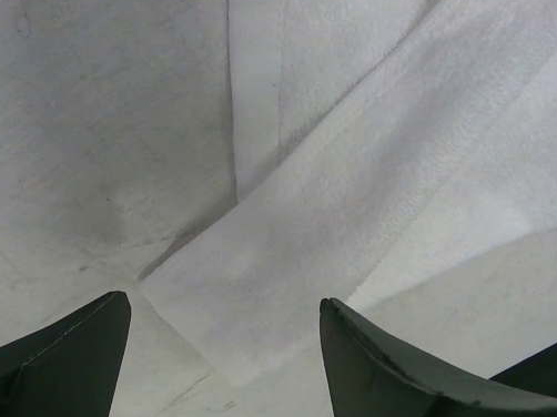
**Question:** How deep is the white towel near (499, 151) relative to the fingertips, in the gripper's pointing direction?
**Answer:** 2.7 in

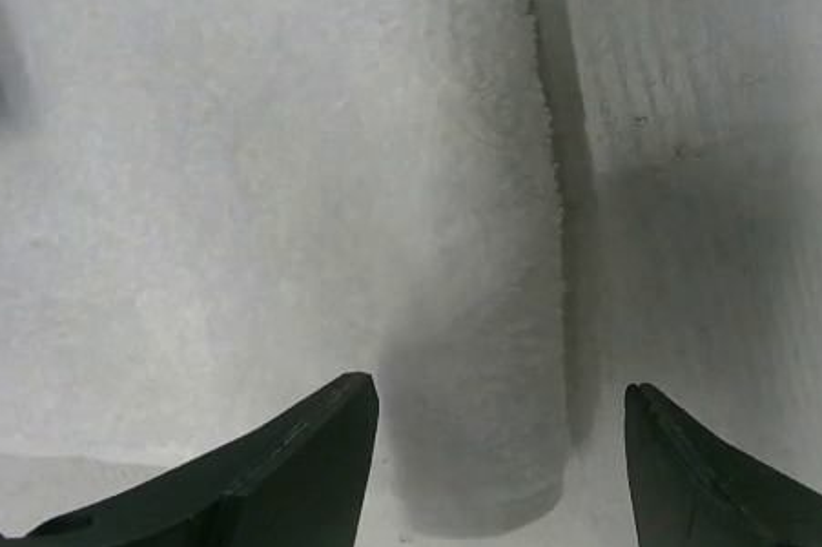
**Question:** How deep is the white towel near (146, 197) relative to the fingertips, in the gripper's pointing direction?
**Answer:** 2.5 in

